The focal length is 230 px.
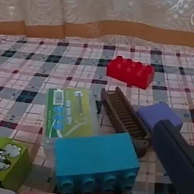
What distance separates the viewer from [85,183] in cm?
16.0

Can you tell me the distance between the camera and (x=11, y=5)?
0.400 m

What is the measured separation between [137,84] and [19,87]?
15.9 centimetres

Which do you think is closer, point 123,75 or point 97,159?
point 97,159

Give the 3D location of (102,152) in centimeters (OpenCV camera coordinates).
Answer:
(0.5, 4.4, 17.6)

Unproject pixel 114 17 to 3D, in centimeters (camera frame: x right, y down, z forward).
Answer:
(3.5, -14.8, 41.0)

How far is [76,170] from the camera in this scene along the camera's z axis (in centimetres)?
16.1

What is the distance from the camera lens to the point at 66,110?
0.219m

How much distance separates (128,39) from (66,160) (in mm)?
309

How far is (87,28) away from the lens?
41.1cm

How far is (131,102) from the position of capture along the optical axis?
0.280m

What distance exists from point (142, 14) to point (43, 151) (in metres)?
0.308

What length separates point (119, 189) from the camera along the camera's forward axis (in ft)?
0.576

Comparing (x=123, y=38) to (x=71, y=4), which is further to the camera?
(x=123, y=38)

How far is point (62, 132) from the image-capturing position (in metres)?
0.197

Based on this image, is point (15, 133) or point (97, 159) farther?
point (15, 133)
